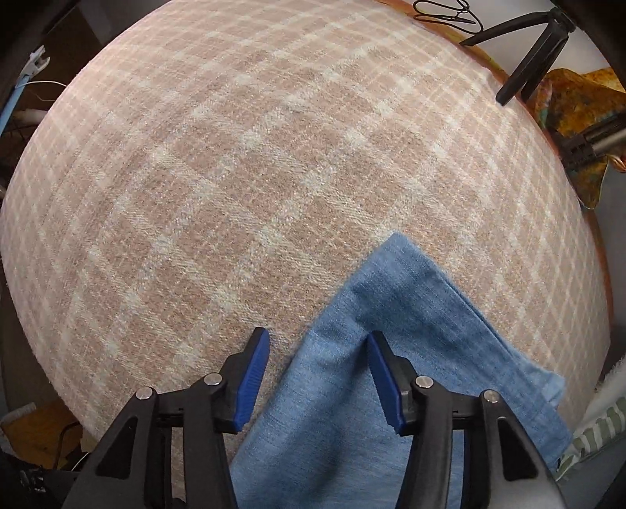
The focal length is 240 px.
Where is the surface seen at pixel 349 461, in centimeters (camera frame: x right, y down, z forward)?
(1.9, 10.7, 10.4)

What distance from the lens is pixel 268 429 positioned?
0.10 metres

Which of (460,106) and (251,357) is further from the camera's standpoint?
(460,106)

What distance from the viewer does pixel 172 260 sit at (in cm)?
10.9

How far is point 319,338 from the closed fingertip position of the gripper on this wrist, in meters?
0.02

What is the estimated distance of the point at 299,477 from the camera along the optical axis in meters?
0.10

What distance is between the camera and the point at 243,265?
113mm

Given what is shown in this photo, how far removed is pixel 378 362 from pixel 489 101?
0.22m

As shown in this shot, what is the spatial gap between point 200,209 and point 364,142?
9.4 cm

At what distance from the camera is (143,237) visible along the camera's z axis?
108 mm

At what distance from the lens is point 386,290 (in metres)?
0.11

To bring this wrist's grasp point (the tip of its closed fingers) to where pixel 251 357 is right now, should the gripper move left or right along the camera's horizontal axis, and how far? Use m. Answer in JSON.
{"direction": "left", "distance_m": 0.026}

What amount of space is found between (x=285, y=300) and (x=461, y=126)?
16.3 cm

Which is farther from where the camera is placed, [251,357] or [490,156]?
[490,156]

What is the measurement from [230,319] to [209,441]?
0.07 m

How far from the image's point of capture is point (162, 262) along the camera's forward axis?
0.11m

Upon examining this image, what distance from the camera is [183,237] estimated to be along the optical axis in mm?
110

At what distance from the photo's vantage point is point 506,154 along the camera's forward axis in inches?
4.96

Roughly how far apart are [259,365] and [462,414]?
8.0 cm

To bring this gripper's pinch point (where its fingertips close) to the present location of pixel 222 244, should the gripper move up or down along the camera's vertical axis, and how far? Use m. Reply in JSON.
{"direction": "up", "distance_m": 0.049}

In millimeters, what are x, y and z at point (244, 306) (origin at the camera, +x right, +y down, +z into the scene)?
(-35, 18, 114)

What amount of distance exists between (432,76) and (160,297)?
23.1 centimetres

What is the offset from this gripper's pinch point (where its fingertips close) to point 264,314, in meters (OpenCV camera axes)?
(-0.026, -0.015, -0.014)

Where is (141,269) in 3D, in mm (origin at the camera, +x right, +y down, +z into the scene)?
(-97, -1, 109)
